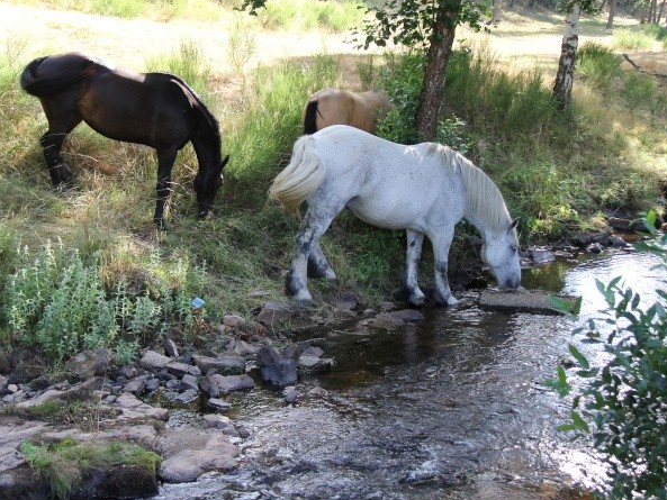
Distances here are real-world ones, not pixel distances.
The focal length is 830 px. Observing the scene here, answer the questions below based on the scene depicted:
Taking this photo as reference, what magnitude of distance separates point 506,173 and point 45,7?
10.7 metres

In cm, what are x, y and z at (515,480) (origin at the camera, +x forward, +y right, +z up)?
(535, 116, -147)

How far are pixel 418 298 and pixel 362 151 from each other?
1734mm

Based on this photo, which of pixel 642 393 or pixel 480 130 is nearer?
pixel 642 393

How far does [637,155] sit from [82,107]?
9.29m

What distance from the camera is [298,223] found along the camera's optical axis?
950cm

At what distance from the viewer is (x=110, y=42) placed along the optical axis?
535 inches

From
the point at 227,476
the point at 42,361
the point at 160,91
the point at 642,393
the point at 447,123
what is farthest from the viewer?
the point at 447,123

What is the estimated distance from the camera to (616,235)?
39.9 feet

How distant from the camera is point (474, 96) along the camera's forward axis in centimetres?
1273

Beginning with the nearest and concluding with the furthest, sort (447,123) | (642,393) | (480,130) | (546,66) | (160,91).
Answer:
(642,393) < (160,91) < (447,123) < (480,130) < (546,66)

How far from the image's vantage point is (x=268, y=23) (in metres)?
20.2

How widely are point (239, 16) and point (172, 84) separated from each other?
37.9 ft

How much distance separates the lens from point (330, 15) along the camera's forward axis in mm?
22737

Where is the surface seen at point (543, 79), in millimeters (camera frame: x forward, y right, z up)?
(16068, 4049, 3295)

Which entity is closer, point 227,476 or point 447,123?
point 227,476

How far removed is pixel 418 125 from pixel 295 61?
13.8 ft

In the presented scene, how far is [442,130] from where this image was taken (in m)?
10.2

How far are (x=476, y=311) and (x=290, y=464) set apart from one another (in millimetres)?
3988

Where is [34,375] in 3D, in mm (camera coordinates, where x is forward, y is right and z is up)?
(6309, -2300, -969)

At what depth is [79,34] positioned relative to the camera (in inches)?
539

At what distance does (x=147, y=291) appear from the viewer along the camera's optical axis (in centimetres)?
713

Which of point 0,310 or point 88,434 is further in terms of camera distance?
point 0,310
